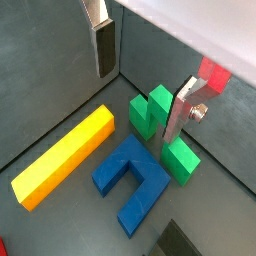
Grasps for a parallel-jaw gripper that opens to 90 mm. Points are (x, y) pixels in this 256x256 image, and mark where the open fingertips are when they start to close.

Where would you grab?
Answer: [[113, 148], [128, 181]]

